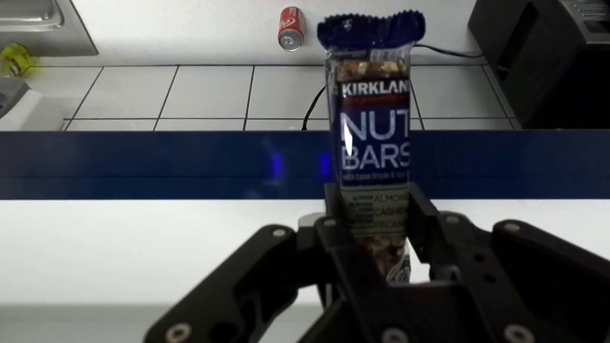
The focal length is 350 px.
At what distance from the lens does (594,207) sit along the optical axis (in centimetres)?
26.4

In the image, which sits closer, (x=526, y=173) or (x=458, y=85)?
(x=526, y=173)

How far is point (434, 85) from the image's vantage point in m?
0.878

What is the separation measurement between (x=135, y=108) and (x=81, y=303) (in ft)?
1.678

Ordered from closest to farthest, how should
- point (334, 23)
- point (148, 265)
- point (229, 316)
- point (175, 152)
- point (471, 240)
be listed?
point (229, 316) < point (471, 240) < point (334, 23) < point (175, 152) < point (148, 265)

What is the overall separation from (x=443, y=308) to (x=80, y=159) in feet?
0.981

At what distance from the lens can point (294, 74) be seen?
2.984 feet

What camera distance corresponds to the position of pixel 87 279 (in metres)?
0.383

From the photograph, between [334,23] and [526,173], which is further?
[526,173]

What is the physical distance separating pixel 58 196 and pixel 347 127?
0.787ft

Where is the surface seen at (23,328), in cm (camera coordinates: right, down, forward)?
(-40.0, 22.7, 49.0)

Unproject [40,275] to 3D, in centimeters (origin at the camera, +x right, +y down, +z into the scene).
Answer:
(-28.7, 11.6, 37.3)

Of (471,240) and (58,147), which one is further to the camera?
(58,147)

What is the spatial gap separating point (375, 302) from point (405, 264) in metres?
0.083

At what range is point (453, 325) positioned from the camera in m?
0.081

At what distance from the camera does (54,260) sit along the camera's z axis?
13.49 inches

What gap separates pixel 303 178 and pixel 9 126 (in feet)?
2.301

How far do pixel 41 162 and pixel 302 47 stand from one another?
0.707 metres

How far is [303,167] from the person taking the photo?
0.922ft

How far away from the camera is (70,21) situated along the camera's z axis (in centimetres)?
83.2

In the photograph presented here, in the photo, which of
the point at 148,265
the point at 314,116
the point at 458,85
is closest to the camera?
the point at 148,265

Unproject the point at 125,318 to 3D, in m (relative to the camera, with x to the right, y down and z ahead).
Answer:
(-0.257, 0.212, 0.489)

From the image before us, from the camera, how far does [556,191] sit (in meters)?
0.262
